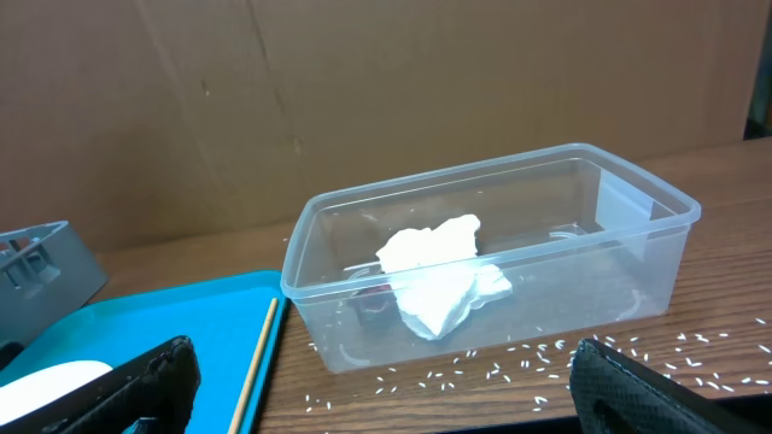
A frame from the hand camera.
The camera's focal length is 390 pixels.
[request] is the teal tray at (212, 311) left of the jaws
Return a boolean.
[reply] True
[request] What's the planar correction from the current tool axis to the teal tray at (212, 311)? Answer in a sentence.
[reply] To center the teal tray at (212, 311) on the tool axis, the gripper moves 200 mm to the left and 219 mm down.
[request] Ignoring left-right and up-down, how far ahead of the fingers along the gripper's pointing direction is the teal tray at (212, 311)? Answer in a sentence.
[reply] Counting only the direction the gripper points, the teal tray at (212, 311) is ahead of the jaw tips by 293 mm.
